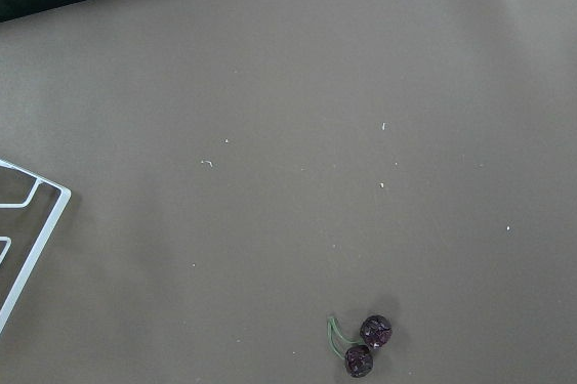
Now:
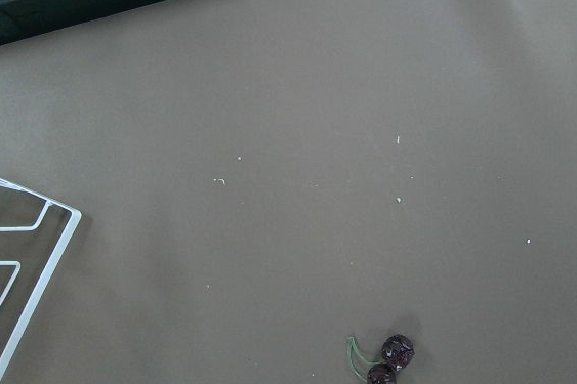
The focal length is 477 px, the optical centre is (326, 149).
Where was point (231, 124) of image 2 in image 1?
[219, 107]
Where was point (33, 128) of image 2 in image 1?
[24, 107]
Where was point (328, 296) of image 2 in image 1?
[310, 277]
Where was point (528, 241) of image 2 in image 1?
[508, 228]
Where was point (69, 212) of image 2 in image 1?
[58, 190]
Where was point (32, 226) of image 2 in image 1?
[22, 203]
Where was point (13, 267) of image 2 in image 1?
[4, 243]
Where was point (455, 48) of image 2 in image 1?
[443, 36]
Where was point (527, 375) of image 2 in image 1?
[501, 357]
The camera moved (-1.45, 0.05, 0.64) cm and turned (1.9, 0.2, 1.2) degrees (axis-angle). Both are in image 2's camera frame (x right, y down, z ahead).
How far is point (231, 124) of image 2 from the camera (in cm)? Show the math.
Match in image 1: (219, 107)
Lens distortion: small
Corrected for the turn = (219, 107) rotated by (-1.9, -0.2, -1.2) degrees = (217, 125)
Parallax in x = 217 - 231 = -14 px
Pixels from centre = 217 - 326 = -109 px
Depth = (focal length · move right - pixels from centre · move ahead) / parallax = (477 · (-1.45) - (-109) · 0.64) / (-14) = (-691.65 - (-69.76)) / (-14) = -621.89 / (-14) = 44.4 cm
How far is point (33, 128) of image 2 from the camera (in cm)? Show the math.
Match in image 1: (24, 107)
Lens distortion: small
Corrected for the turn = (24, 107) rotated by (-1.9, -0.2, -1.2) degrees = (22, 129)
Parallax in x = 22 - 33 = -11 px
Pixels from centre = 22 - 326 = -304 px
Depth = (focal length · move right - pixels from centre · move ahead) / parallax = (477 · (-1.45) - (-304) · 0.64) / (-11) = (-691.65 - (-194.56)) / (-11) = -497.09 / (-11) = 45.2 cm
